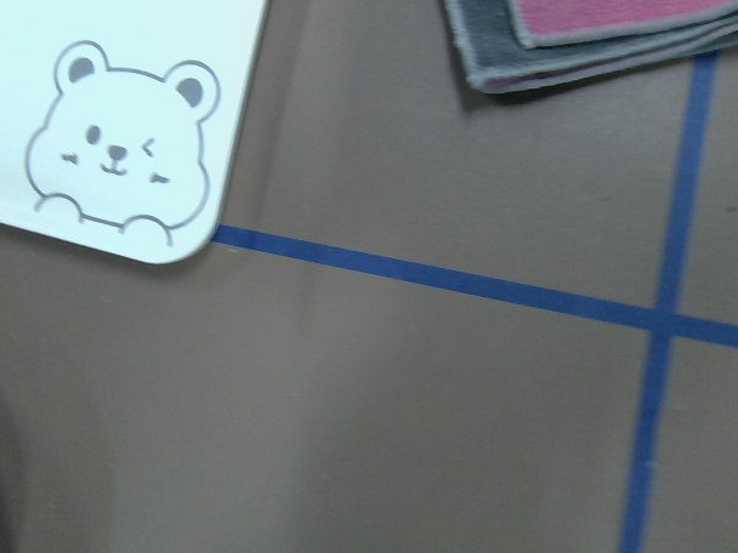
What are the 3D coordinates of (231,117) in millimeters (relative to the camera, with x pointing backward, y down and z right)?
(-294, -84, -73)

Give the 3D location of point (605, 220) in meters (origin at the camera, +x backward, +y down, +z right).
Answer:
(-0.266, -0.027, 0.112)

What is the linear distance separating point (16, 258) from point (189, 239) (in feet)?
0.367

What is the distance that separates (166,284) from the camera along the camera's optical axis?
1.000 ft

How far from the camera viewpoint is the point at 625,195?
265 mm

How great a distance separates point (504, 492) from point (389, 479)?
56 mm

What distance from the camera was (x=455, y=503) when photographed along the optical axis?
274 mm

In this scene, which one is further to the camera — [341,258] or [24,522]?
[24,522]

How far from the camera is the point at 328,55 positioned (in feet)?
0.958

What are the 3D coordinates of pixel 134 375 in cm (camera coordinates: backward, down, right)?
(-30.6, 5.4, -12.9)

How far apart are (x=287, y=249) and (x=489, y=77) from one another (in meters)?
0.132

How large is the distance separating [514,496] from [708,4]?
24.3cm

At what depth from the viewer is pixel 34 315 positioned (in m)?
0.317

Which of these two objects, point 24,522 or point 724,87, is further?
point 24,522

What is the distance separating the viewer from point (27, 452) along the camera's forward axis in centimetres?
31.5

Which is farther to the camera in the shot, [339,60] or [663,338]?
[339,60]

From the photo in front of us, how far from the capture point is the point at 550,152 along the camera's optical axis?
0.889ft

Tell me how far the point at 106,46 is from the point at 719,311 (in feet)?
1.115

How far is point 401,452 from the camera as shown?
280 millimetres

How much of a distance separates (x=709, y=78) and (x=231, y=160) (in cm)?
23.5

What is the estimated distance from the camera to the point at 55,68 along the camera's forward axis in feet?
1.024
